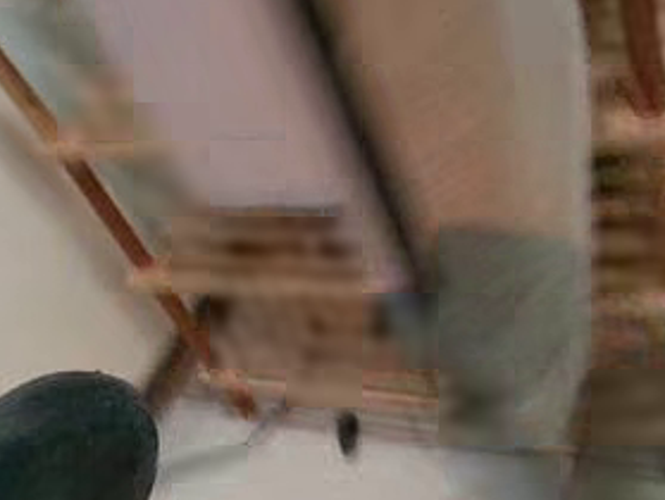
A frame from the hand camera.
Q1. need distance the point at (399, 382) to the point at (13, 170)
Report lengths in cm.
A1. Close to 43.8 cm.

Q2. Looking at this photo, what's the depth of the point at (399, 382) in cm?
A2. Roughly 102.0 cm.

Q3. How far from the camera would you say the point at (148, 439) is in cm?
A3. About 9.8 cm from the camera.

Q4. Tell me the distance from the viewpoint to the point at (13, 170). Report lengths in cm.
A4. Looks like 92.8 cm.

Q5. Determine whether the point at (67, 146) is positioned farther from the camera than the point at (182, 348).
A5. No.

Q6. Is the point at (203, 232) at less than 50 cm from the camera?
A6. No.

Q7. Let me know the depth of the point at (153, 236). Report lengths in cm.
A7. The point at (153, 236) sits about 101.9 cm away.

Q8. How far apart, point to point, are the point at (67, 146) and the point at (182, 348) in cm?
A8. The distance is about 32.7 cm.

